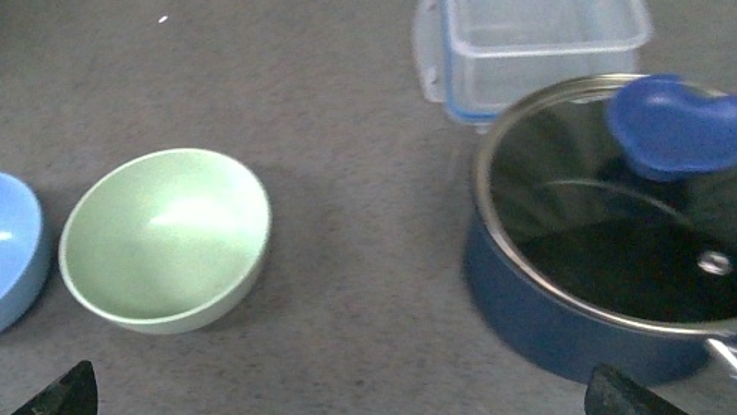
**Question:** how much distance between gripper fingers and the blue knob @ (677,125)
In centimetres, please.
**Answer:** 26.0 cm

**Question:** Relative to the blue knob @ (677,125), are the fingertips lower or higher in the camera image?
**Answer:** lower

